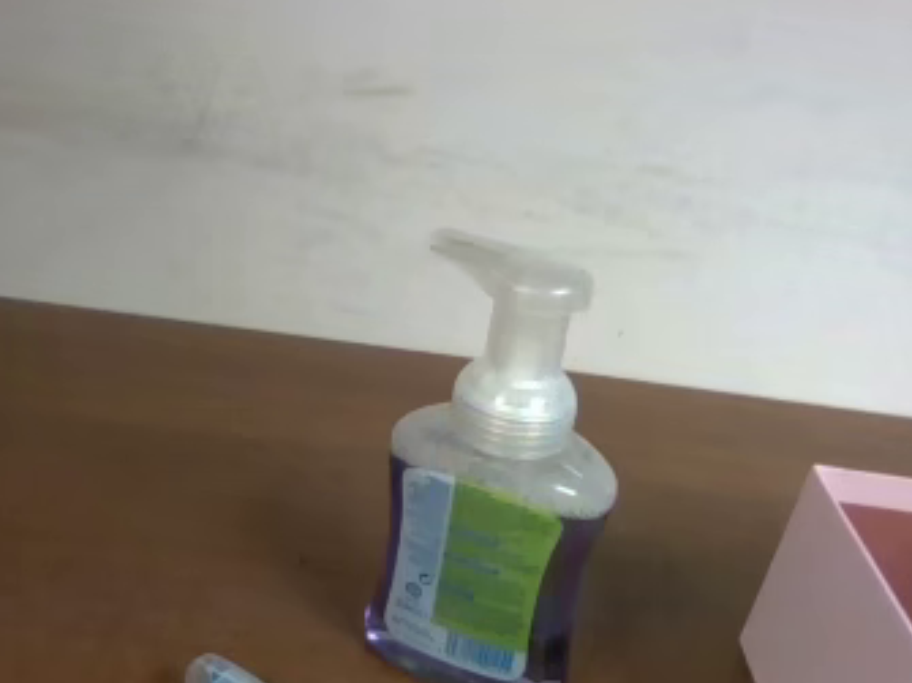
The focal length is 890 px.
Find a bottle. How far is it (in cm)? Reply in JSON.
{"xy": [499, 480], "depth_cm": 29.2}
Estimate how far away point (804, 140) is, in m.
0.555
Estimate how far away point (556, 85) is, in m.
0.542
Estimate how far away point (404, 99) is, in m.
0.547
